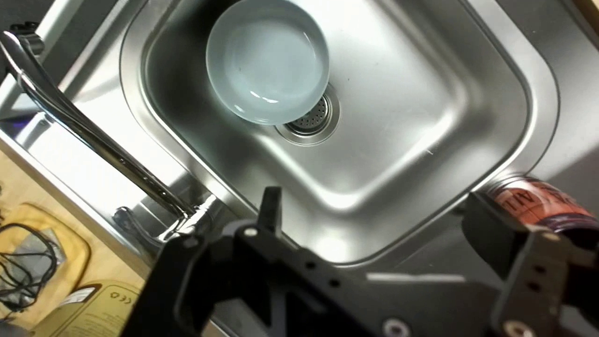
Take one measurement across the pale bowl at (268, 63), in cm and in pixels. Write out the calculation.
True span ≈ 17.6 cm
Opposite edges: (206, 62), (329, 62)
Span in pixels = 329 − 206 = 123 px
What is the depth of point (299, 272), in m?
0.089
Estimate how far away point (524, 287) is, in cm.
8.5
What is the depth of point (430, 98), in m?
0.531
